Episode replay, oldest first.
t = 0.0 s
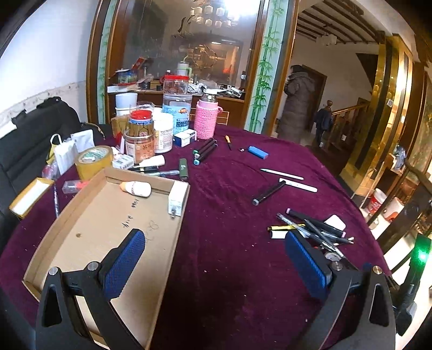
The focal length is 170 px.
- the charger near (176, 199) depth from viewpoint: 27.0 cm
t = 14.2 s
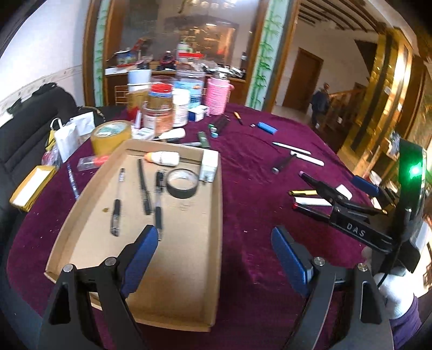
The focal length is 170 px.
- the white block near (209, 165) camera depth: 28.8 cm
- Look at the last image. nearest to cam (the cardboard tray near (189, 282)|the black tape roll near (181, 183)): The cardboard tray
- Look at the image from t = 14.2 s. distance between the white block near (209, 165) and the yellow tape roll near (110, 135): 22.6 cm
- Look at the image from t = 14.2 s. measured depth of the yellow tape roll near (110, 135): 29.8 cm
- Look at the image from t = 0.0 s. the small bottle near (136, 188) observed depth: 29.9 cm
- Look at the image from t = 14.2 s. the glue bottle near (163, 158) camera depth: 31.2 cm
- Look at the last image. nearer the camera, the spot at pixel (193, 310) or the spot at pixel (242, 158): The spot at pixel (193, 310)
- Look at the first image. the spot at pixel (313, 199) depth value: 41.0 cm
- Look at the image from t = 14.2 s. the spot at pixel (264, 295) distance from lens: 17.3 cm
